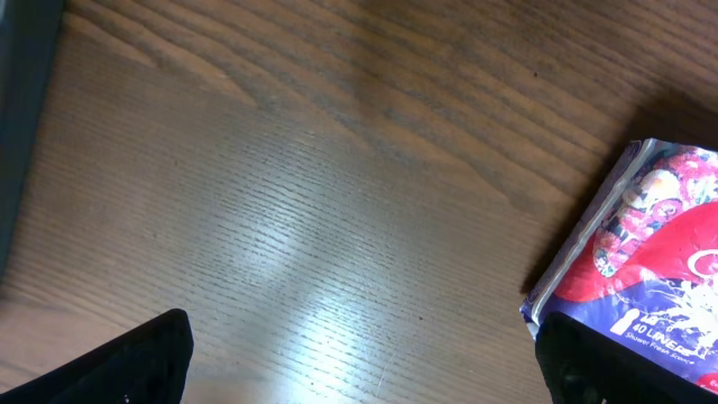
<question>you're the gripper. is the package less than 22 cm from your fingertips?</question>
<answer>Yes.</answer>
